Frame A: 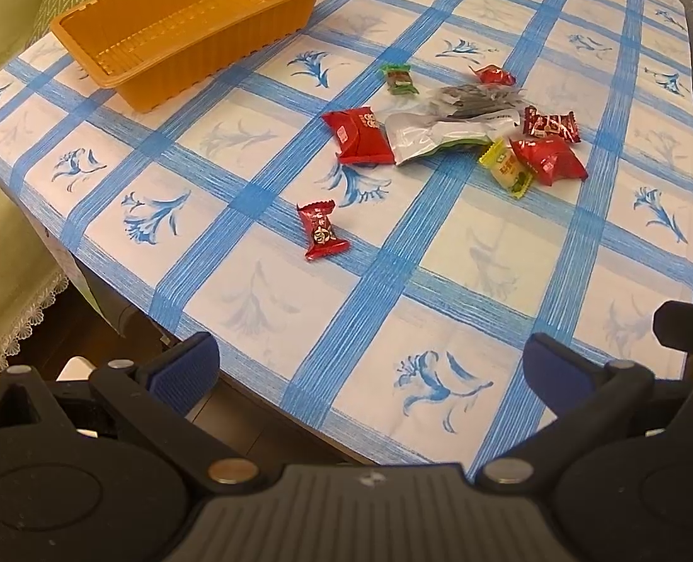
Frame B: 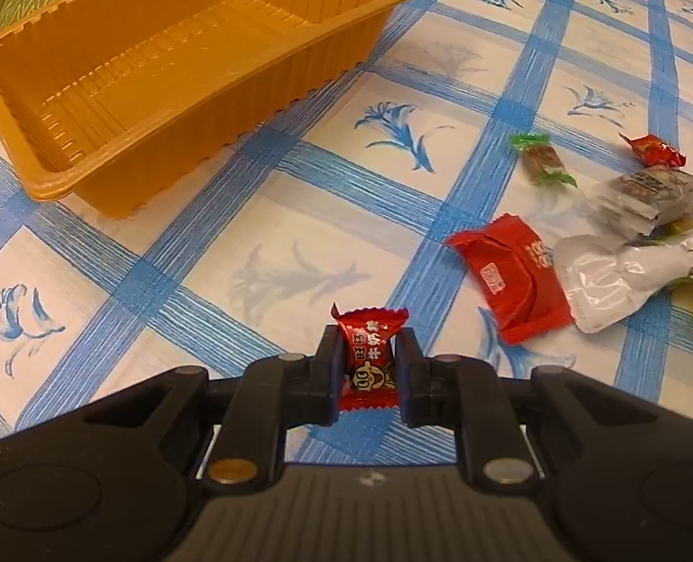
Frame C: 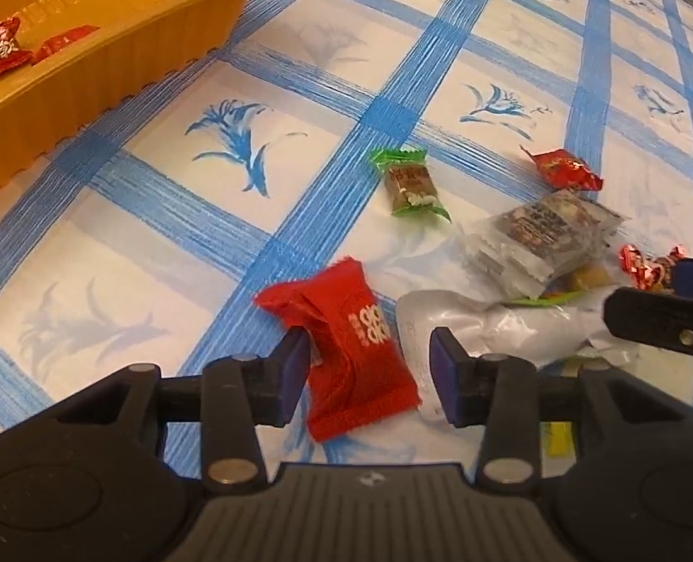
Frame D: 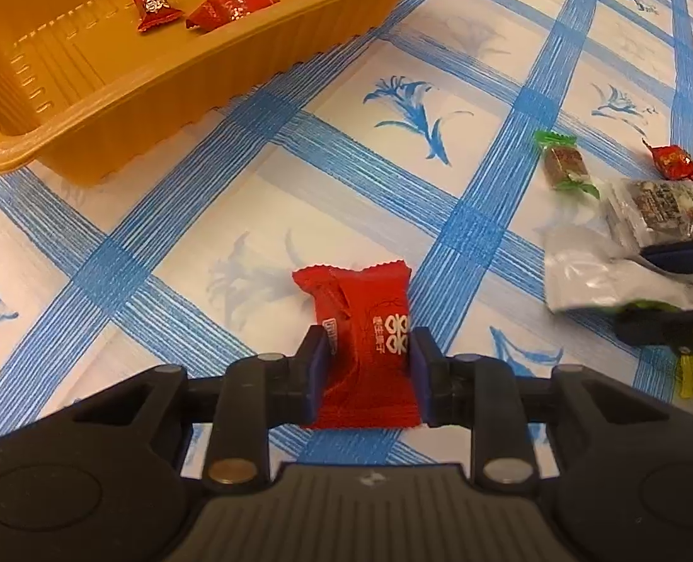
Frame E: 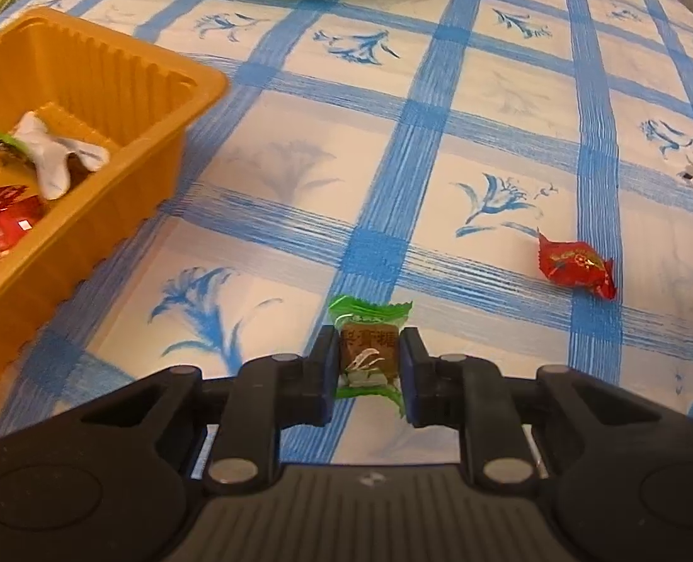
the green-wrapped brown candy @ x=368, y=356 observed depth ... 5.6 inches.
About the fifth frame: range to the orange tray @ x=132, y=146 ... 6.8 inches.
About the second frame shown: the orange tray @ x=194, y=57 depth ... 12.4 inches.
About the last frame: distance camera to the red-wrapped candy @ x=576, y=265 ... 8.2 inches.
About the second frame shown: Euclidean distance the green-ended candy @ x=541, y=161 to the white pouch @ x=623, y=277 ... 3.4 inches.
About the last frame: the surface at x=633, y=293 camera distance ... 8.6 inches.
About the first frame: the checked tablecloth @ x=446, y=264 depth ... 12.7 inches.
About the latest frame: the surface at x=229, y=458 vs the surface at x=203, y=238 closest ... The surface at x=229, y=458.
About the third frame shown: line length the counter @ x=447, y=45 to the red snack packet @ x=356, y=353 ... 9.3 inches.
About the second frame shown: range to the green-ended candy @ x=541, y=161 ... 9.9 inches.
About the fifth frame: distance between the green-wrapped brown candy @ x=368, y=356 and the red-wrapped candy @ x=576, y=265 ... 5.0 inches.
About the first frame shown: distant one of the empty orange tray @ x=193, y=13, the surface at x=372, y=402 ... The empty orange tray @ x=193, y=13.
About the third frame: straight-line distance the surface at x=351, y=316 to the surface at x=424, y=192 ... 3.1 inches.
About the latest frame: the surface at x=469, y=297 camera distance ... 8.6 inches.
